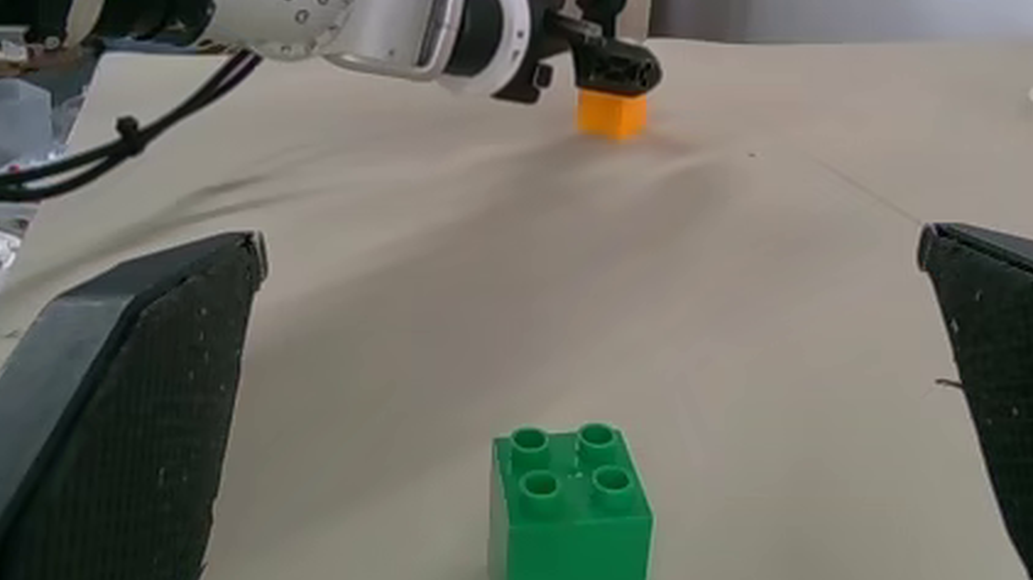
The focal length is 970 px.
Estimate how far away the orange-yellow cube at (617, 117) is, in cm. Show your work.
Real span ≈ 4.1 cm
Opposite edges: (579, 113), (645, 121)
Span in pixels = √((645 - 579)² + (121 - 113)²) = 66 px
Distance from the camera = focal length · real span / span in pixels = 970 · 4.1 / 66 = 60.3 cm
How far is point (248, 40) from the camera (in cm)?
37.4
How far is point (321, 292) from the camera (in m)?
0.379
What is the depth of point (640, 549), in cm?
21.0
